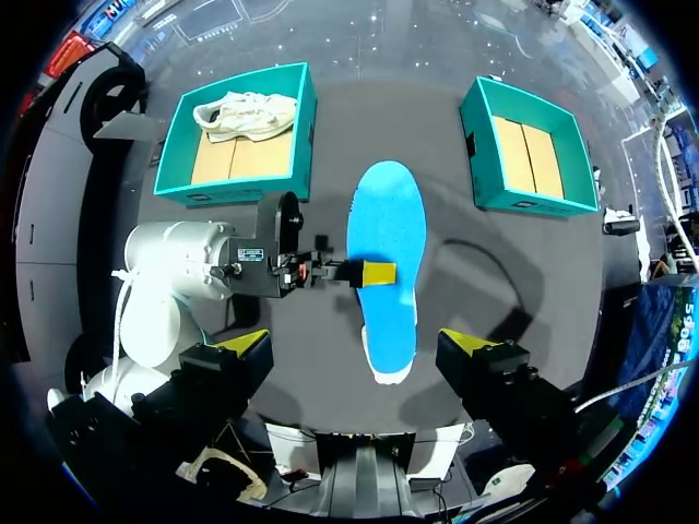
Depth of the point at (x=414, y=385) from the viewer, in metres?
Roughly 0.491 m from the viewpoint.
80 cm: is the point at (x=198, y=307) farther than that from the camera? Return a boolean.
False
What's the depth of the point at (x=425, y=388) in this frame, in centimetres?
The camera is 48.9 cm from the point at (x=425, y=388).
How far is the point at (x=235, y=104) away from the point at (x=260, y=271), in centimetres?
My estimate is 45.6 cm.
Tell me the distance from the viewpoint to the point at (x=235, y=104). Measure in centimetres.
Estimated at 41.5 cm.
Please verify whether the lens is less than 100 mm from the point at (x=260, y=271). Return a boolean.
False
